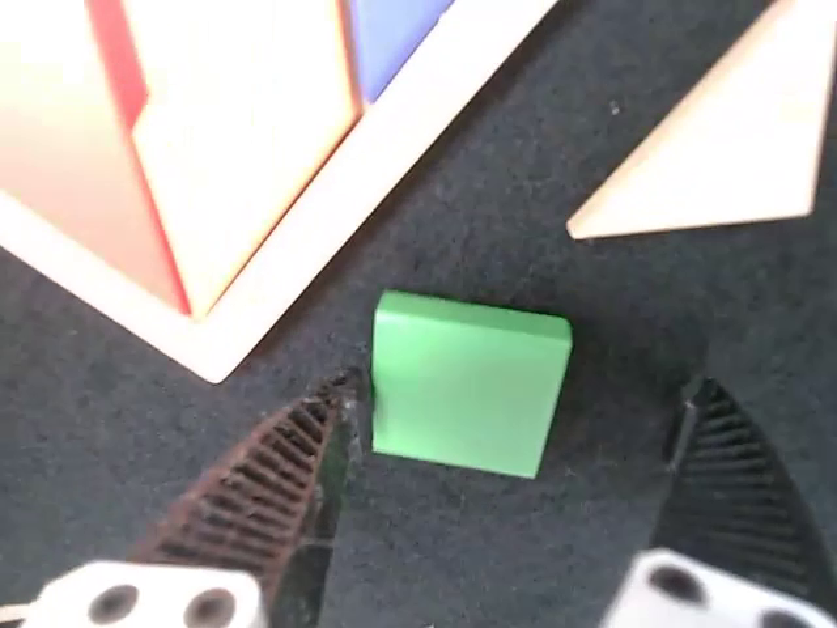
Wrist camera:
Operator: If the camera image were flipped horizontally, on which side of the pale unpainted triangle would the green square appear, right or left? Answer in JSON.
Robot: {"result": "right"}
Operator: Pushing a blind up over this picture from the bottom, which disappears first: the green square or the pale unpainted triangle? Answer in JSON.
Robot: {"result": "the green square"}
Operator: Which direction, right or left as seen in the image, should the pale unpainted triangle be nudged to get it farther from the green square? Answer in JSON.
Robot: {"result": "right"}
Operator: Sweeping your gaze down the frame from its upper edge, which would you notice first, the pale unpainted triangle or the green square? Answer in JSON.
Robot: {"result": "the pale unpainted triangle"}
